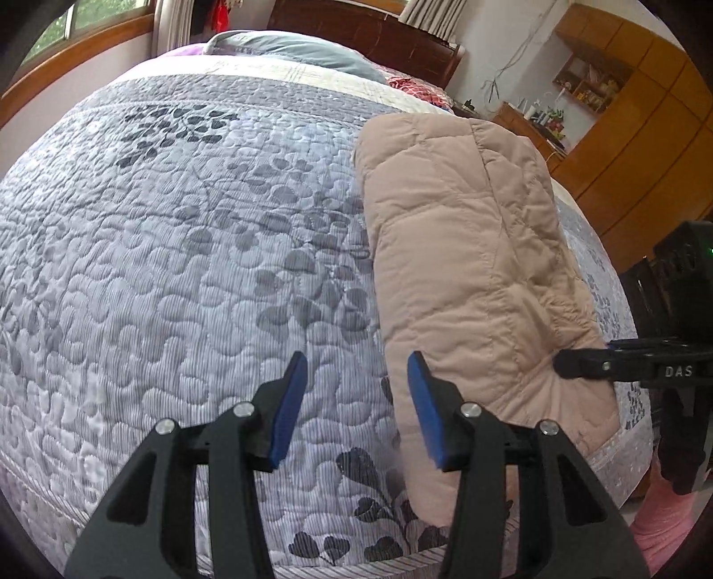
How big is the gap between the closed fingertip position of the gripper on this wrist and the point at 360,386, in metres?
0.048

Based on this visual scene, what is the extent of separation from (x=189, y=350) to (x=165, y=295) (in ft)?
0.145

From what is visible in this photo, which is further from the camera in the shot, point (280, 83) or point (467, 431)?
point (280, 83)

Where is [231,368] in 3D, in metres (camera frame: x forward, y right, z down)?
(0.147, -0.075, 0.045)

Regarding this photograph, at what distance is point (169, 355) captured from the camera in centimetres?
13.7

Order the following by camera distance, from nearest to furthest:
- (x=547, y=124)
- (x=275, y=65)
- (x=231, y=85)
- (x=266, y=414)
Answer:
(x=266, y=414) < (x=231, y=85) < (x=275, y=65) < (x=547, y=124)

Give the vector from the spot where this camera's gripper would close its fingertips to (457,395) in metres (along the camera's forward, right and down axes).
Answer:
(-0.042, 0.036, 0.002)

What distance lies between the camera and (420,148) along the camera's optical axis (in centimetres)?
19.3

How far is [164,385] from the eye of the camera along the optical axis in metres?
0.128

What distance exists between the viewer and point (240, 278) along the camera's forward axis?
17.9 cm

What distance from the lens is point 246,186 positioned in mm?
225

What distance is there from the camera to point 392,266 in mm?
173

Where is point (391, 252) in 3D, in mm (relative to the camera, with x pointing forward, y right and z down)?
(176, 23, -26)

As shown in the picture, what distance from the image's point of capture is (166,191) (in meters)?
0.191

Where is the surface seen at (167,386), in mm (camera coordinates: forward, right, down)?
(129, -115, 57)

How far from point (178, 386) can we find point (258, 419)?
99 millimetres

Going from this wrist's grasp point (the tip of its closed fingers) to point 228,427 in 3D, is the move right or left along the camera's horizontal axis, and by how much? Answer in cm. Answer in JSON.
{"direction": "left", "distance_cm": 3.7}

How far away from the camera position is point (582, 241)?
0.509 m

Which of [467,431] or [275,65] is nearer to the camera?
[467,431]

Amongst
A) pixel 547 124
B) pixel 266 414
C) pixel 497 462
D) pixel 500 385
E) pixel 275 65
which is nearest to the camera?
pixel 497 462

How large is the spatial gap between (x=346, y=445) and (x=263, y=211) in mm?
190

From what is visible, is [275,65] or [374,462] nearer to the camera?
[374,462]

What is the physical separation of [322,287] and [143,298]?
13.3cm

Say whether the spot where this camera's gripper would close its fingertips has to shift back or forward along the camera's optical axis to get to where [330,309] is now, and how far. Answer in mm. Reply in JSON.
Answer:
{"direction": "forward", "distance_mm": 62}

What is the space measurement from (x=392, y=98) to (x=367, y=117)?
0.648ft

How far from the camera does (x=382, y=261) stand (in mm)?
181

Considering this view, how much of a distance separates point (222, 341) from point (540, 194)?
0.881 ft
